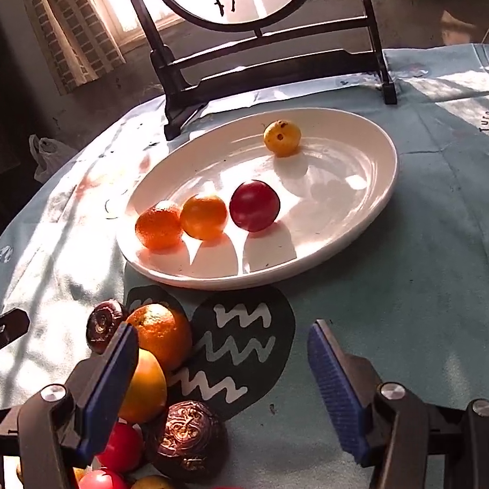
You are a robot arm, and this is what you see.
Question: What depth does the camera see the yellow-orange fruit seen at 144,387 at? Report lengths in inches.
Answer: 6.1 inches

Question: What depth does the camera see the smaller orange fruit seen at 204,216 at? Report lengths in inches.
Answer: 10.0 inches

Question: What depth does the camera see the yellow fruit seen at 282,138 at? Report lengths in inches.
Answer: 12.6 inches

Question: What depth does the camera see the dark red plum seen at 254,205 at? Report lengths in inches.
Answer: 9.5 inches

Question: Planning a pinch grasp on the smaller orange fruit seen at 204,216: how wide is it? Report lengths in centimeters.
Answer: 3.8 centimeters

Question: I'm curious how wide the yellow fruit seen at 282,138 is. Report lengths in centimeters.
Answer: 3.9 centimeters

